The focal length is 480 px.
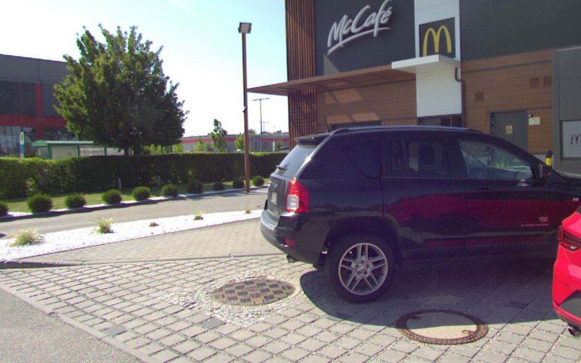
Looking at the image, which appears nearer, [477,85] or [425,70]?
[477,85]

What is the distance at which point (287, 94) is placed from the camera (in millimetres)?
20850

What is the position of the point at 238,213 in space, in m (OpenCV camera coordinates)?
(-1.18, 0.70, 10.96)

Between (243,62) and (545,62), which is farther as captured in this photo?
(243,62)

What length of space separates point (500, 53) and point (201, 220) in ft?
34.2

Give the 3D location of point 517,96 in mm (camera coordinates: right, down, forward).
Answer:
(6876, -2488, 13956)

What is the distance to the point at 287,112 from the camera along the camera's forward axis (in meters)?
20.3

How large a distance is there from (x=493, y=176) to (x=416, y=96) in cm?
1143

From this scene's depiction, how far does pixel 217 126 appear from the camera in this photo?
60417 millimetres

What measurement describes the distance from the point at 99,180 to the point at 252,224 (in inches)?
472

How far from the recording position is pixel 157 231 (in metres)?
8.68

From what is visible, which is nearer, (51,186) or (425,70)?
(425,70)

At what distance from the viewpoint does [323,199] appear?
4430mm

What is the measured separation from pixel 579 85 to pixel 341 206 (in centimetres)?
1077

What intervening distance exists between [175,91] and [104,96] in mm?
2618

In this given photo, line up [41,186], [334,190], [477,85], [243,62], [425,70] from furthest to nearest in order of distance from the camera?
[41,186]
[243,62]
[425,70]
[477,85]
[334,190]

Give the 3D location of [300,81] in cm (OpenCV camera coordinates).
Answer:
(47, -412, 1990)

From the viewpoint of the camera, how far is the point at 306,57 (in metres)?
19.5

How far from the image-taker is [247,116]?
56.3 ft

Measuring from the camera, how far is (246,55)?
17226mm

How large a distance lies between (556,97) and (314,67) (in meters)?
9.29

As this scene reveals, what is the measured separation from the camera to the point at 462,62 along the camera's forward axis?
1505 cm

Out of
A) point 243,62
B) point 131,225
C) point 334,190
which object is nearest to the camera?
point 334,190
